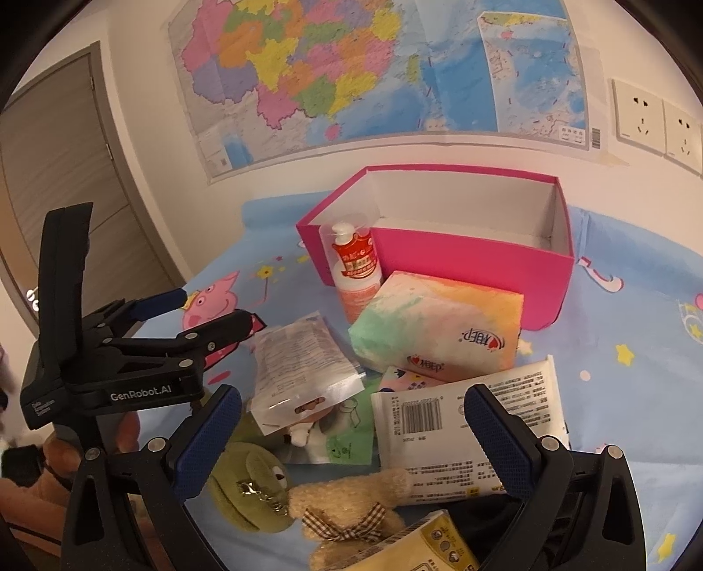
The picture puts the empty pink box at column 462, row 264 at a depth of 0.216 metres.
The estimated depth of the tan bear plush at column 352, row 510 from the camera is 0.127 metres.
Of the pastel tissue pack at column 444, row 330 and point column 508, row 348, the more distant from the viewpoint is the pastel tissue pack at column 444, row 330.
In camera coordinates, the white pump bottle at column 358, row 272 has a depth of 0.227 metres.
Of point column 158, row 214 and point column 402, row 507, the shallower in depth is point column 402, row 507.
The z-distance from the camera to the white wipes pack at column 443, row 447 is 0.142 metres.
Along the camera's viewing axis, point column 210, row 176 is 0.681 metres out.
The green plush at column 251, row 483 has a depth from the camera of 0.123 metres.
